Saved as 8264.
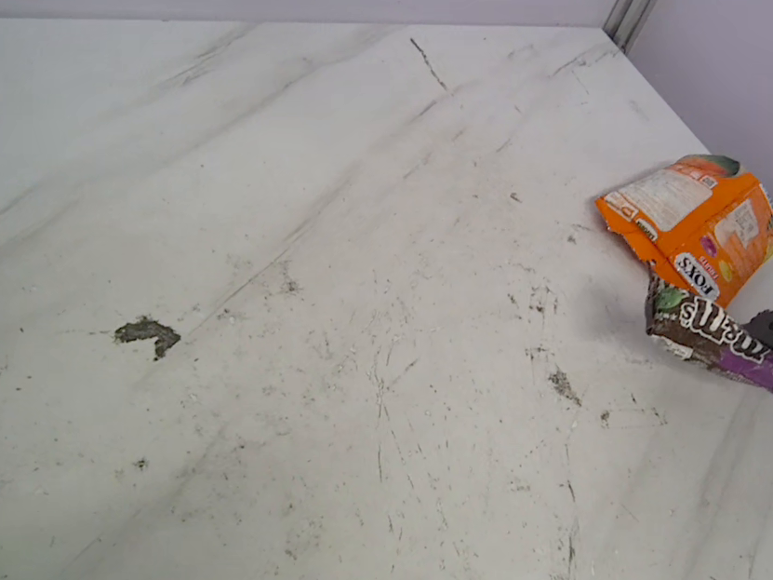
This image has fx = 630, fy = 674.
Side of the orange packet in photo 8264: right.
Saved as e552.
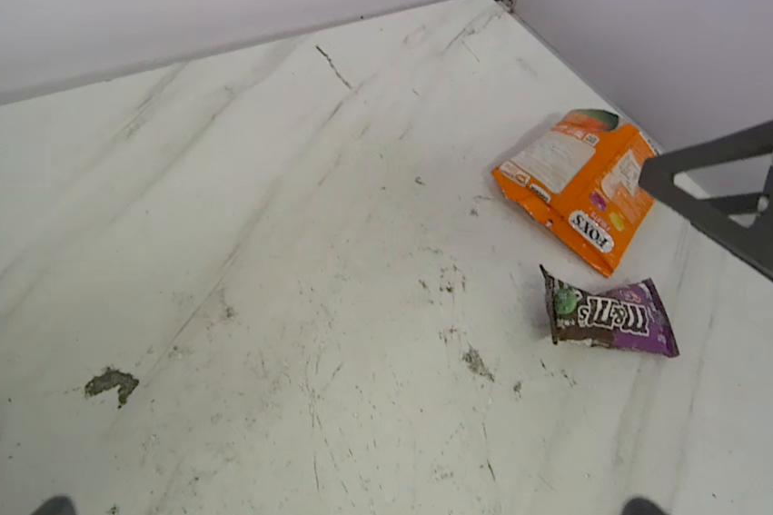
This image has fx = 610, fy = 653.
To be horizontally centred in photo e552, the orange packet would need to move left.
